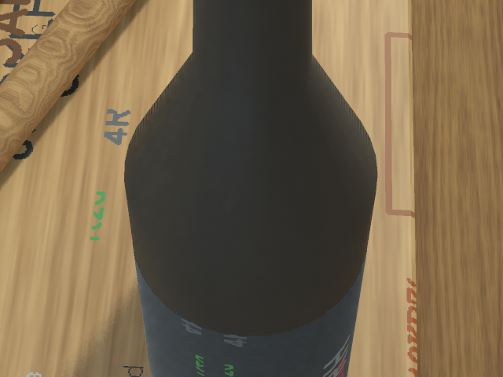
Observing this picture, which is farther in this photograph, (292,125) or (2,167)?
(2,167)

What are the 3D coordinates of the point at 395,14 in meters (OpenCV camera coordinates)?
(0.072, -0.087, 0.675)

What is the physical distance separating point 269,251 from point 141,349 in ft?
0.693

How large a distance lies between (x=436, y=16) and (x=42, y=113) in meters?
1.298

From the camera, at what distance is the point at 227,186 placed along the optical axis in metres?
0.365

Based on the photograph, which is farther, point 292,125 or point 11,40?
point 11,40

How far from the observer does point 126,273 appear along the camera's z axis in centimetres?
59.5

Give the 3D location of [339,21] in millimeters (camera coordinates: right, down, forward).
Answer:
(44, -84, 672)

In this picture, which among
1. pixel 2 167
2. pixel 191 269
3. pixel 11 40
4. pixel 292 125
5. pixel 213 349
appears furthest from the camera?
pixel 11 40

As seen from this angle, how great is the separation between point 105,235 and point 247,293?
22.6cm

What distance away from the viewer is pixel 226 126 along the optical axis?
35.5cm

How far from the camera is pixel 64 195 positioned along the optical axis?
2.023 feet

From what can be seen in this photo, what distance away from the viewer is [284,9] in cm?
32.2

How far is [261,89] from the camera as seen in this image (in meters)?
0.343

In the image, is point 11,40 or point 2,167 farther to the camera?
point 11,40

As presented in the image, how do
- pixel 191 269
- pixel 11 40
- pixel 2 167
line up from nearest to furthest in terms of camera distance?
1. pixel 191 269
2. pixel 2 167
3. pixel 11 40

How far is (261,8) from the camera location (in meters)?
0.318

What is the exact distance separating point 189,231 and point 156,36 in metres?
0.303

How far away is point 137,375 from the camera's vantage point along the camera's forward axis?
1.867 ft

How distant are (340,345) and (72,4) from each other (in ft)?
0.870

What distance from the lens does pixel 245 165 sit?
36.1 cm

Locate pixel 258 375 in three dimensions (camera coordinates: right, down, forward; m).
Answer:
(0.002, 0.061, 0.438)
